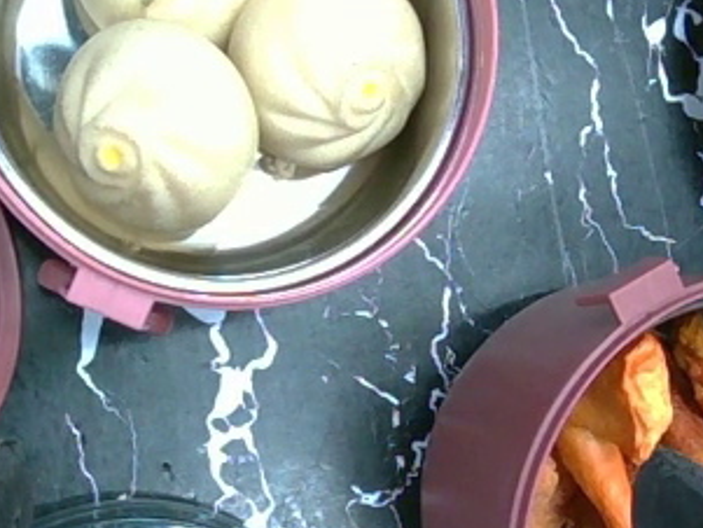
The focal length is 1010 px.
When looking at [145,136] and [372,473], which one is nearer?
[145,136]

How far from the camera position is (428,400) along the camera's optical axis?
1.119ft

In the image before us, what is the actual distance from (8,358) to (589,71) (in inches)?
8.49

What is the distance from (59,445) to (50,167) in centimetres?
8.6

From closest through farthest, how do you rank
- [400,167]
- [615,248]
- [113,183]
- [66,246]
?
1. [66,246]
2. [113,183]
3. [400,167]
4. [615,248]

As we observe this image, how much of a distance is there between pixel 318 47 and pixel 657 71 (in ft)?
0.480

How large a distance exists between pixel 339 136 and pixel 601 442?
11.6 centimetres

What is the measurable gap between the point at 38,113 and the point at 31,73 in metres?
0.012

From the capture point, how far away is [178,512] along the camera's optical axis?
31.7 cm

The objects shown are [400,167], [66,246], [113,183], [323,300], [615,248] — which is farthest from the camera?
[615,248]

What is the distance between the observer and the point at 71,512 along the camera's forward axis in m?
0.309

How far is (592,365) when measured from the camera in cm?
25.1

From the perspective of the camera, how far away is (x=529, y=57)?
1.153ft

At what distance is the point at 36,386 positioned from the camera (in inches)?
12.15

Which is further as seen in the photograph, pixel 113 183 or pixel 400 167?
pixel 400 167

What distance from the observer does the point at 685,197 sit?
366mm

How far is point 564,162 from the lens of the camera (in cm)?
35.4

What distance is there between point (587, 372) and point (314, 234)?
100mm

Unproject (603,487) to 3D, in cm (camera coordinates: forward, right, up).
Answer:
(29.0, 7.3, -6.5)

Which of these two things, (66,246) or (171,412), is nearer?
(66,246)

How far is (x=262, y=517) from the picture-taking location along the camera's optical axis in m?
0.326

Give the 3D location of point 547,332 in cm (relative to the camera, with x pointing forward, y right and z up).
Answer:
(27.9, 5.4, -1.9)

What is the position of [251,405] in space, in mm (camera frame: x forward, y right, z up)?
(325, -32, -46)
